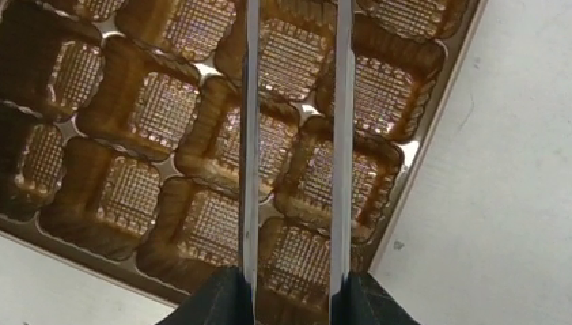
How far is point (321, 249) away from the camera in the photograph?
0.273 m

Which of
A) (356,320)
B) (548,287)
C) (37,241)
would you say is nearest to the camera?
(356,320)

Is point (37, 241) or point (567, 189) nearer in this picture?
point (37, 241)

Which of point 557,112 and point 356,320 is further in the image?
point 557,112

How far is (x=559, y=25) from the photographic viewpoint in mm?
276

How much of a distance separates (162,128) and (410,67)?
116mm

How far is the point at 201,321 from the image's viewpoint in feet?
0.337

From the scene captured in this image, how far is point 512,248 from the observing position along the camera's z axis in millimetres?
273

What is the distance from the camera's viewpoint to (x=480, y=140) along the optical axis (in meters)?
0.276

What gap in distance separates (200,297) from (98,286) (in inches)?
7.39

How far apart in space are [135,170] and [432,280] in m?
0.150

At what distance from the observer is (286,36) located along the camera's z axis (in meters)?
0.273

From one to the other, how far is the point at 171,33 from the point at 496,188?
6.56 inches

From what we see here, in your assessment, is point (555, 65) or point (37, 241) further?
point (555, 65)

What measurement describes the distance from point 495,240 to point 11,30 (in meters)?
0.232

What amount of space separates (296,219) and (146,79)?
0.095m

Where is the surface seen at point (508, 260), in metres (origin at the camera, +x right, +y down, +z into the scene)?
(0.106, 0.046, 0.273)

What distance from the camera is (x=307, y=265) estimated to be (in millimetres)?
273

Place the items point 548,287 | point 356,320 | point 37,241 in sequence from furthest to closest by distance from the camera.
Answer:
point 548,287, point 37,241, point 356,320

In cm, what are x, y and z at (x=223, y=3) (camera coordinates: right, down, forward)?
(-2.8, -7.2, 27.7)

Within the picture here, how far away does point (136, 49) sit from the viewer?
0.272m

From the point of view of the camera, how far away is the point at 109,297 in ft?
0.941

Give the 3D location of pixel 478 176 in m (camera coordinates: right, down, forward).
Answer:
(0.091, 0.007, 0.276)
